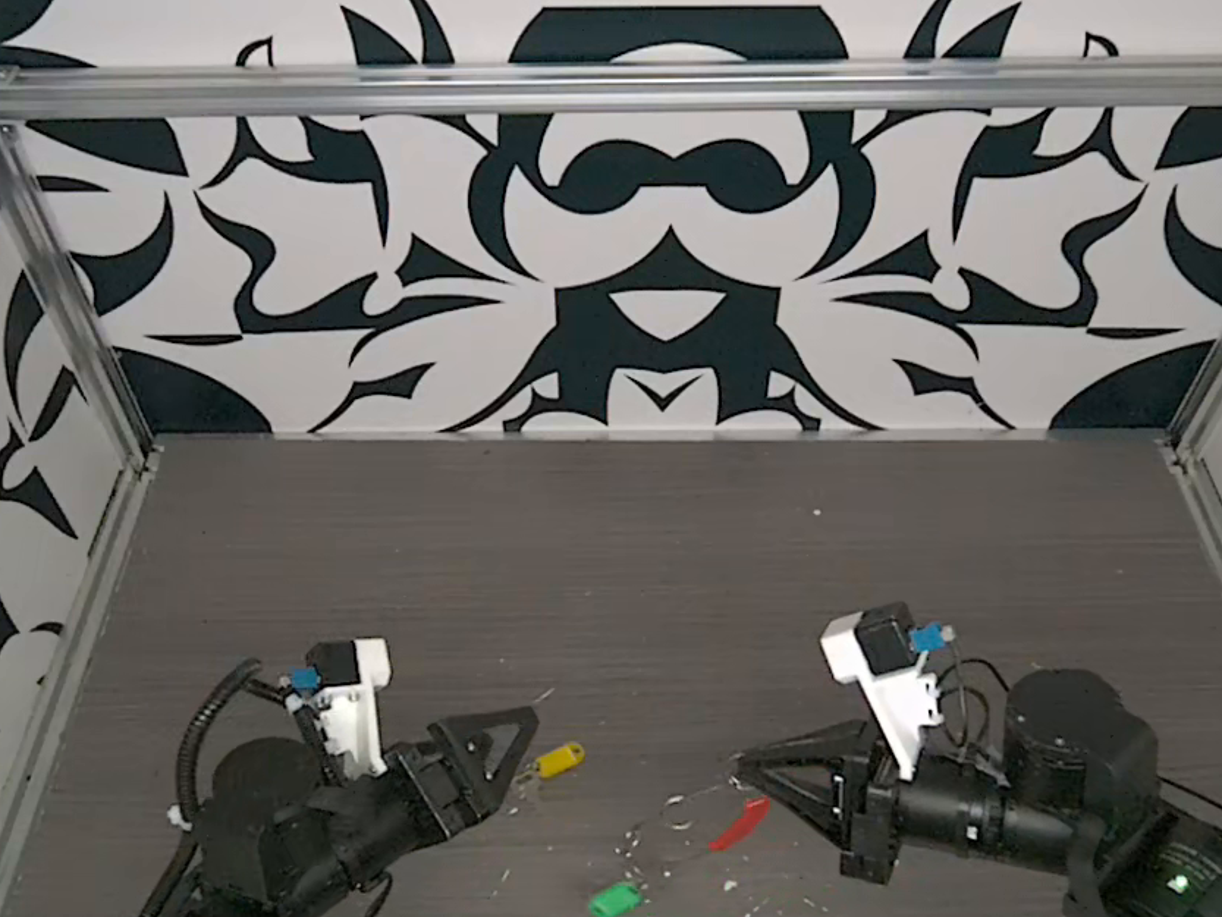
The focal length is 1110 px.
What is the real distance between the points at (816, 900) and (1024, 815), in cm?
35.0
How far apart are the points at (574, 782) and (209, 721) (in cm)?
45.0
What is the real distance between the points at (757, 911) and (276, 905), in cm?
43.1
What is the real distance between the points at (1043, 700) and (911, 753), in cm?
9.6
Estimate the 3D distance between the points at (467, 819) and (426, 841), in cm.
4.5
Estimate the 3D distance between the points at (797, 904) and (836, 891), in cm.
3.5
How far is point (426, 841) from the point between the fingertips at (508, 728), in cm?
10.4
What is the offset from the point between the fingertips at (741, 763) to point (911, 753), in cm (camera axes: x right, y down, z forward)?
9.1, -1.5, -5.1
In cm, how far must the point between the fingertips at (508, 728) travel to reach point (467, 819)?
10.7
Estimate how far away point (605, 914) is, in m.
0.823
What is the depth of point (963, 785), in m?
0.609
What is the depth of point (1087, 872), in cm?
55.9
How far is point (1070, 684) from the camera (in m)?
0.562
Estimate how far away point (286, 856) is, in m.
0.611
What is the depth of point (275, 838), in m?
0.594
